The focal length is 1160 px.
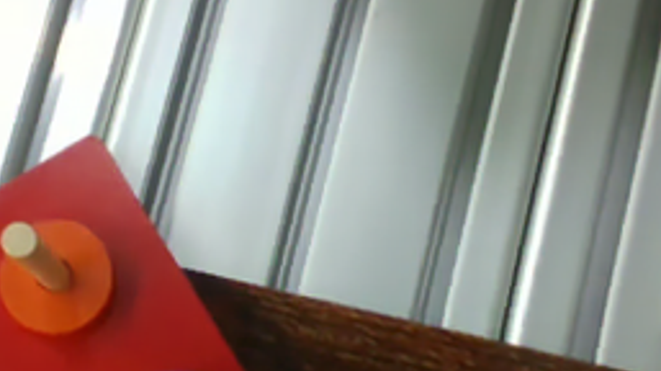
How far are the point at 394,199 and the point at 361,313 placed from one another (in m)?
0.033

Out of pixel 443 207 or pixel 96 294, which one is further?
pixel 443 207

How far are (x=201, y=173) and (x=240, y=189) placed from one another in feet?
0.038

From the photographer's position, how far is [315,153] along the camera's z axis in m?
0.322

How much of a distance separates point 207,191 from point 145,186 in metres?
0.017

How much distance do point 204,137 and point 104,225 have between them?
1.59 inches

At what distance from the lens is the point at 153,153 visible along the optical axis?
0.319m

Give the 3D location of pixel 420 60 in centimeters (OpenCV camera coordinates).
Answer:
(2.5, -3.4, 33.1)

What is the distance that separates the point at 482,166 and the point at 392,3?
0.052m

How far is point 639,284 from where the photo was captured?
32.2 centimetres

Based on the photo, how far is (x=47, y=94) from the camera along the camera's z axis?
0.323 m

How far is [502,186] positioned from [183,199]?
87 millimetres

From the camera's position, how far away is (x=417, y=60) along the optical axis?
33.1cm

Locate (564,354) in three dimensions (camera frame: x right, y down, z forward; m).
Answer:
(0.061, 0.045, 0.316)

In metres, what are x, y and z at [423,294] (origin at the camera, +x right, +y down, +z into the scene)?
(0.025, 0.029, 0.316)

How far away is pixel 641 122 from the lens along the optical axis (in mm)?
332

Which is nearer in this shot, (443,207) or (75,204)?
(75,204)

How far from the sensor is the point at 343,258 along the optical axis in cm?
31.7

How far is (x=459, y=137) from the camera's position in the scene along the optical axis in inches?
12.86

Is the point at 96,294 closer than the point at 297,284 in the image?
Yes

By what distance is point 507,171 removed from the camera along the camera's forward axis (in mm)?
326
